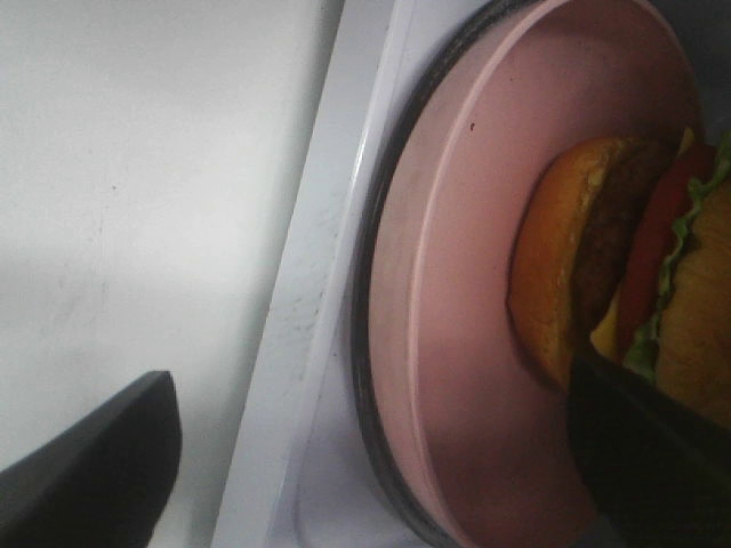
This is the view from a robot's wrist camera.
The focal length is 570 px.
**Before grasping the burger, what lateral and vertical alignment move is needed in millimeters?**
83 mm right, then 1 mm up.

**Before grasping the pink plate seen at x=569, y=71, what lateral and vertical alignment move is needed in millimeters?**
78 mm right, then 59 mm up.

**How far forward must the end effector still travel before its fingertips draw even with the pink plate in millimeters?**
120 mm.

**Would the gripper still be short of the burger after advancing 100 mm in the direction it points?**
No.

